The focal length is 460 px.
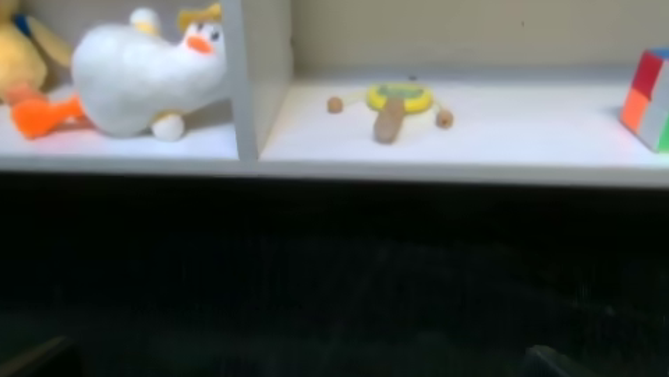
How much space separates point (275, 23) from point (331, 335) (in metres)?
0.230

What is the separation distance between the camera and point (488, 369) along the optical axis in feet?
0.866

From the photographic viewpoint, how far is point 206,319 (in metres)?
0.295

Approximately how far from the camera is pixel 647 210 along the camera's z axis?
1.301 ft

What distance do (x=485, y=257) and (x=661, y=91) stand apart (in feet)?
0.493

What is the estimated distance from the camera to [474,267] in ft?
1.114

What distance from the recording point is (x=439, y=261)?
1.129 feet

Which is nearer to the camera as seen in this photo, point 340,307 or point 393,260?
point 340,307

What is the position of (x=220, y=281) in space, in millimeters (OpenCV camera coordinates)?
(-83, 68, 326)

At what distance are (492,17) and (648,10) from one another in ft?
0.431

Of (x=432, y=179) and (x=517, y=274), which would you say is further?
(x=517, y=274)

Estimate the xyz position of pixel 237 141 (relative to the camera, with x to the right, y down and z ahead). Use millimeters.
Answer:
(-63, -30, 294)

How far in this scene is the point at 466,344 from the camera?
280 millimetres

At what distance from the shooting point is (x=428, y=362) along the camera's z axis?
268 millimetres

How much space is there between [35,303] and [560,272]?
37.7 cm

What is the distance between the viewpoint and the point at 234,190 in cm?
43.5

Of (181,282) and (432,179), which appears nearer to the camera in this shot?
(432,179)

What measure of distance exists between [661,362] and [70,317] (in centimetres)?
36.9

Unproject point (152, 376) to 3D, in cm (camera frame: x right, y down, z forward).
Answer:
(-10.7, 11.0, 25.6)

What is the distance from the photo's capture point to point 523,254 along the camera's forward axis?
0.350 m

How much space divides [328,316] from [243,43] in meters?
0.177
